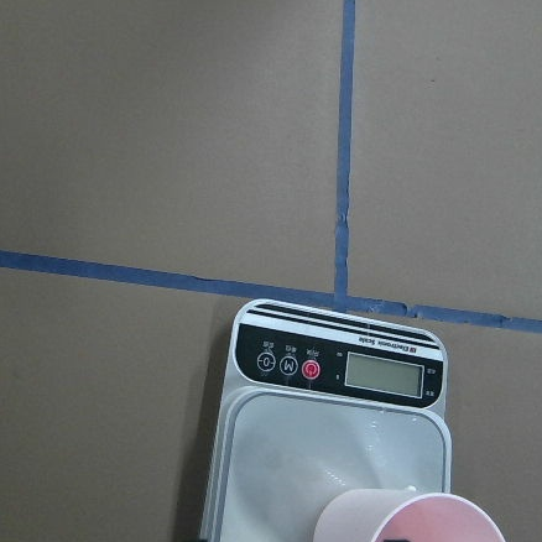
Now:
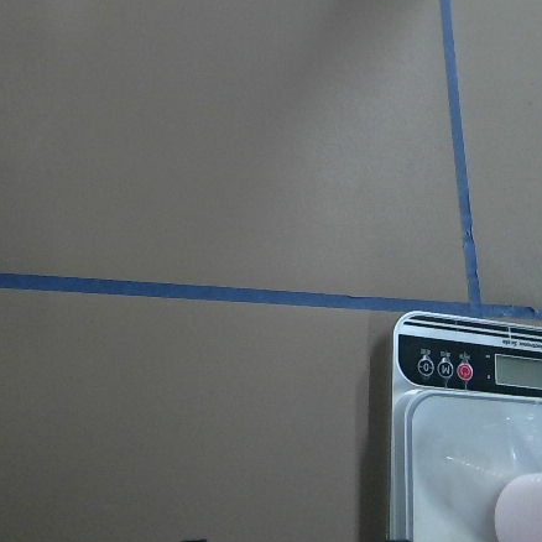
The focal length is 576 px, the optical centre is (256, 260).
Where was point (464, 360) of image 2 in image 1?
[312, 357]
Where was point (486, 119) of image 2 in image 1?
[381, 94]
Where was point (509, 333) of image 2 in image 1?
[367, 330]
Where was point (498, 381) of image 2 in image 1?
[347, 382]
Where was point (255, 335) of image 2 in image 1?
[77, 314]
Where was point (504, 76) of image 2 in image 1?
[408, 48]
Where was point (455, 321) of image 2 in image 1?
[308, 313]
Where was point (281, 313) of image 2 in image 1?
[111, 291]
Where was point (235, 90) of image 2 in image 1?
[91, 36]
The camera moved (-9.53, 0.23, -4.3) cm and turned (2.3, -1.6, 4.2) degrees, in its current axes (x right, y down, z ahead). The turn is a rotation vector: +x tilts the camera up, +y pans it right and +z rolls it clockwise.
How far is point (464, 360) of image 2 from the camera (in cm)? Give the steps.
Same point in image 1: (312, 357)
Lens distortion: small
Without the rotation = (312, 357) rotated by (-2.3, 1.6, -4.2) degrees = (337, 376)
Shift in x = 337 − 464 = -127 px
Pixels from centre = 337 − 256 = 81 px
Depth = (focal length × move right − pixels from centre × move ahead) ÷ shift = (576 × (-9.53) − 81 × (-4.3)) ÷ (-127) = (-5489.28 − (-348.3)) ÷ (-127) = -5140.98 ÷ (-127) = 40.5 cm
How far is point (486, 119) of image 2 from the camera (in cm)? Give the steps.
Same point in image 1: (381, 94)
Lens distortion: small
Without the rotation = (381, 94) rotated by (-2.3, 1.6, -4.2) degrees = (385, 109)
Shift in x = 385 − 486 = -101 px
Pixels from centre = 385 − 256 = 129 px
Depth = (focal length × move right − pixels from centre × move ahead) ÷ shift = (576 × (-9.53) − 129 × (-4.3)) ÷ (-101) = (-5489.28 − (-554.7)) ÷ (-101) = -4934.58 ÷ (-101) = 48.9 cm
